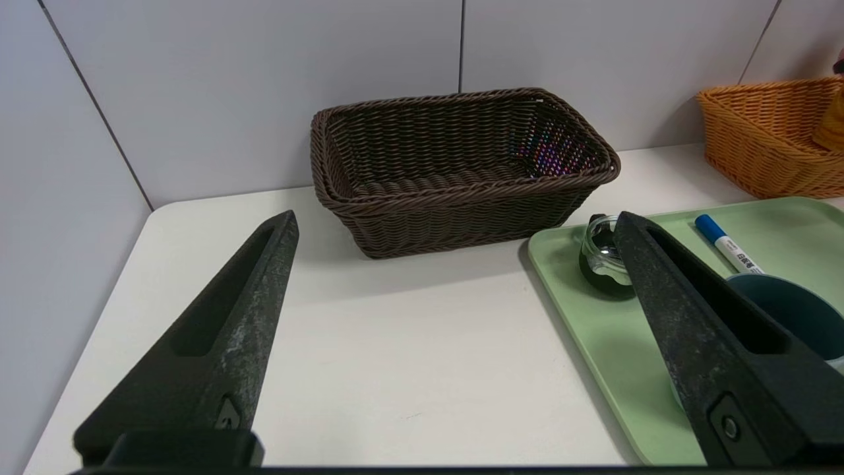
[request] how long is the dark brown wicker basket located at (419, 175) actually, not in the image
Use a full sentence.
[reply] Based on the photo, the length of the dark brown wicker basket located at (419, 175) is estimated at 0.293 metres.
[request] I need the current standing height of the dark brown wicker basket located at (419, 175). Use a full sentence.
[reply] The dark brown wicker basket located at (419, 175) rises 0.101 metres from the table.
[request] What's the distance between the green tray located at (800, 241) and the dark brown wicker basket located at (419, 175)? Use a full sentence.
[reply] The direct distance between the green tray located at (800, 241) and the dark brown wicker basket located at (419, 175) works out to 0.431 metres.
